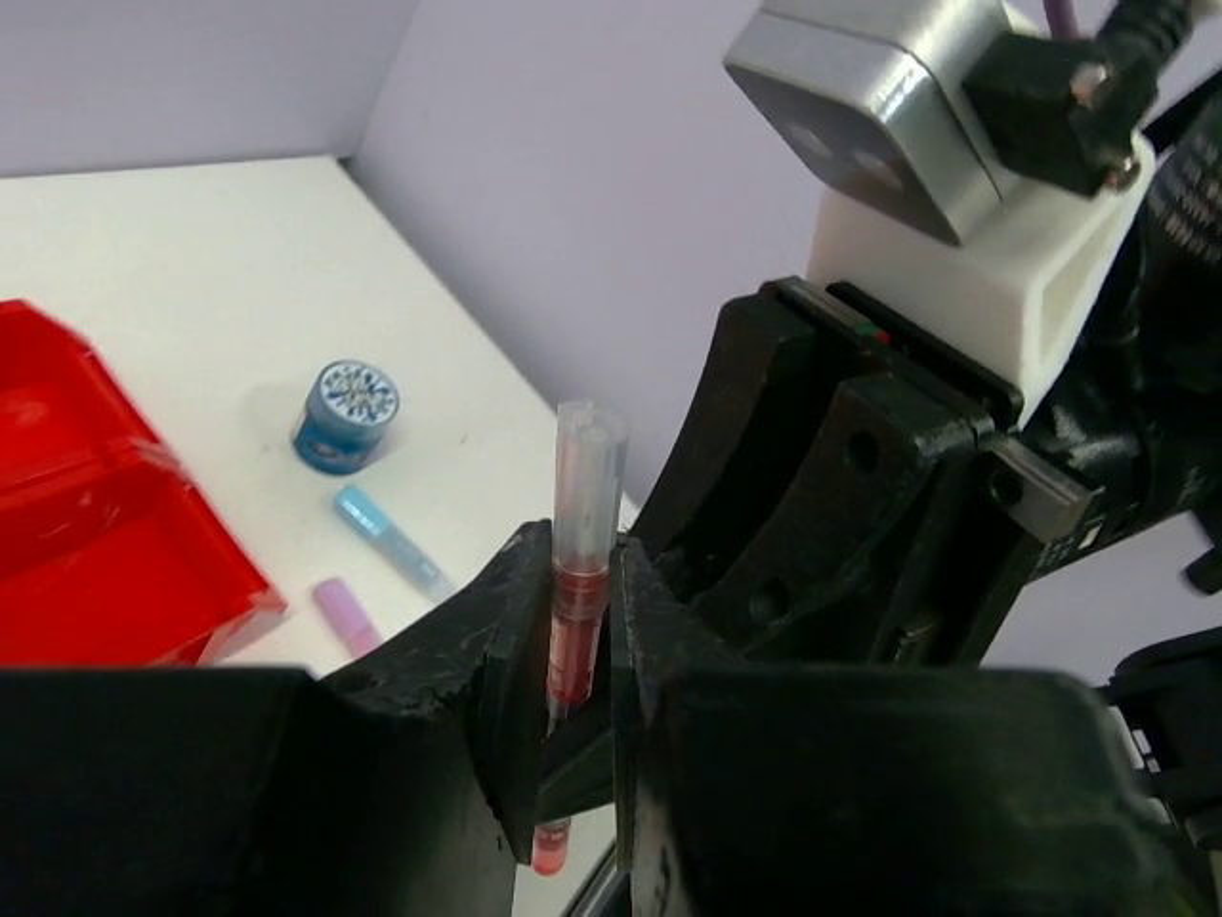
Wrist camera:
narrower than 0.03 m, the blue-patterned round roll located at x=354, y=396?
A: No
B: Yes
A
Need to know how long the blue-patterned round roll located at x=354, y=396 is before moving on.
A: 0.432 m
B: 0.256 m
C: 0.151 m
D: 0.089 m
D
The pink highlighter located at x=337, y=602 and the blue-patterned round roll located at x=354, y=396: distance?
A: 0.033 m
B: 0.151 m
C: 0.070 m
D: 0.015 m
B
